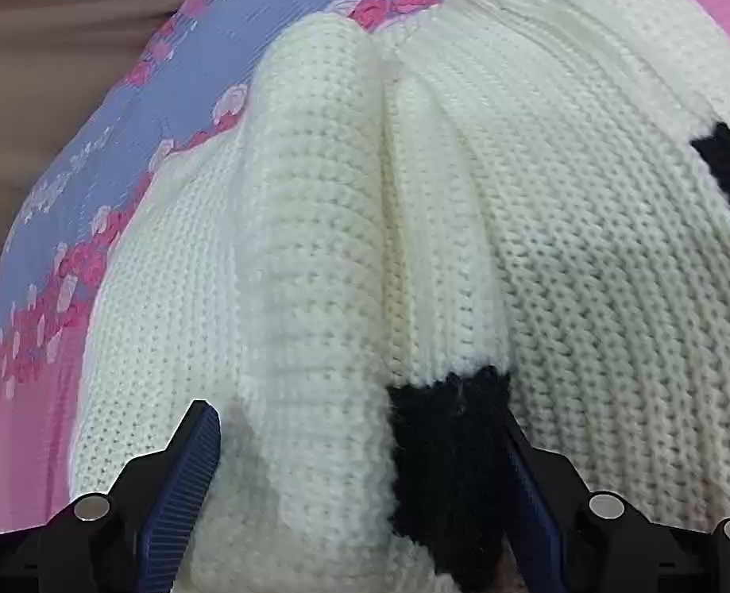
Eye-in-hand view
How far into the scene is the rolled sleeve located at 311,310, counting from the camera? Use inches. 4 inches
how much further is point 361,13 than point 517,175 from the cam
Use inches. 5 inches
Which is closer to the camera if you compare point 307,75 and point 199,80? point 307,75
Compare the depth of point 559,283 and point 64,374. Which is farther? point 64,374
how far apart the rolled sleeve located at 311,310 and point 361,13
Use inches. 9 inches
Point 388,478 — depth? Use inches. 4 inches
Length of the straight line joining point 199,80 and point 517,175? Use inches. 13 inches
